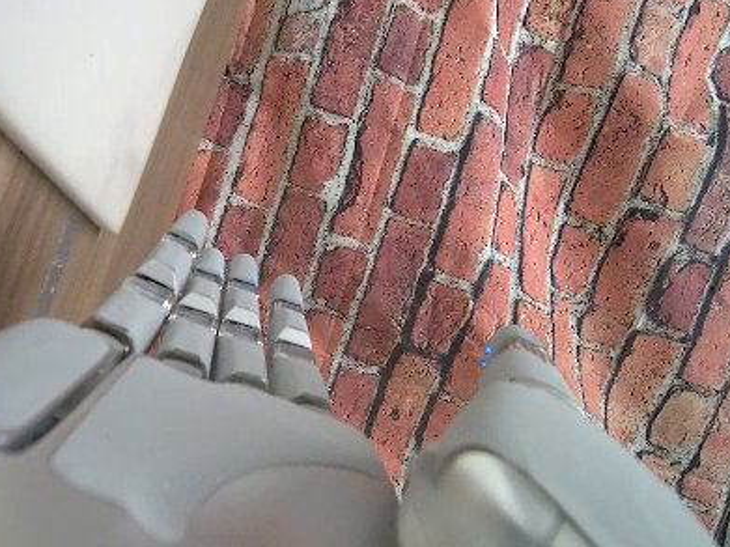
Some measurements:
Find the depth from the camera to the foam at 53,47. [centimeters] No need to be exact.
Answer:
15
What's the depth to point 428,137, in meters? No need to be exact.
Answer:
0.56
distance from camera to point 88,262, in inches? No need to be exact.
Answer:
10
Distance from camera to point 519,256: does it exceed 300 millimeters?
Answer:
yes
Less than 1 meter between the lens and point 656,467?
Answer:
yes
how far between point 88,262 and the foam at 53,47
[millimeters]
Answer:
149
